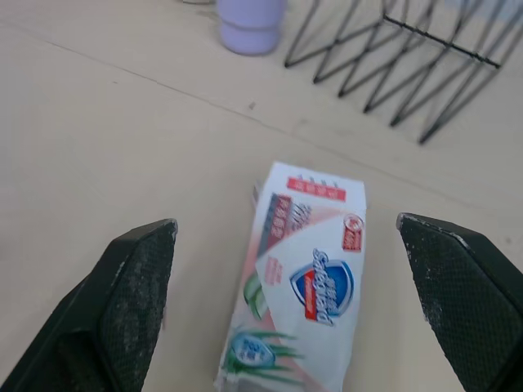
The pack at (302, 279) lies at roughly 144 mm from the camera.
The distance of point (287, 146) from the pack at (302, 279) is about 125 mm.
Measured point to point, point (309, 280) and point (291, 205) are 41 mm apart.
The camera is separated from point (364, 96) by 286 mm.
